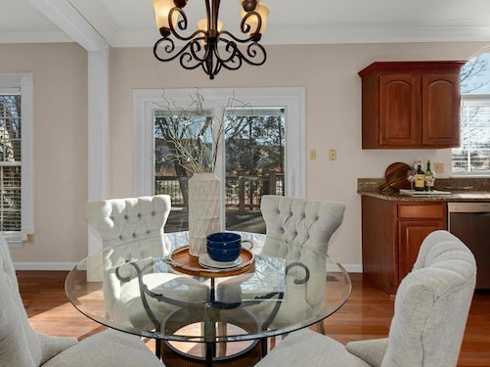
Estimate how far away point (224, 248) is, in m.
1.379
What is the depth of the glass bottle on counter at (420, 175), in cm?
316.4
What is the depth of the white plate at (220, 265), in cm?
139.0
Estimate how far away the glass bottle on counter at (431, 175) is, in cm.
315.2
